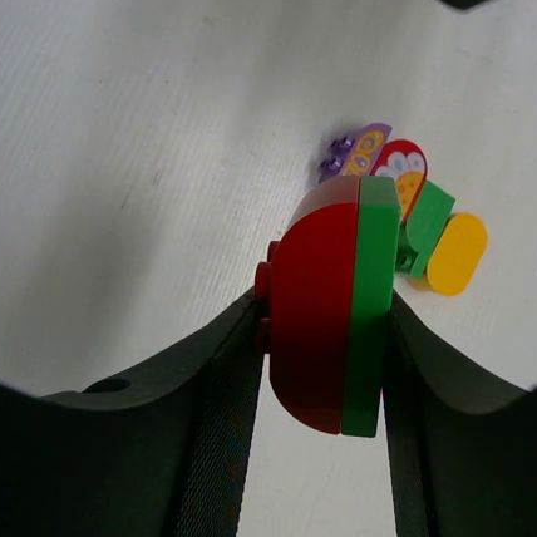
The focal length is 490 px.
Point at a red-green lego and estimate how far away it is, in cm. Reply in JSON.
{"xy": [380, 210], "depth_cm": 10.9}
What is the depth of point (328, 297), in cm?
11.6
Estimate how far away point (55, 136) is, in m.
0.27
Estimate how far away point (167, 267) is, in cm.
29.9
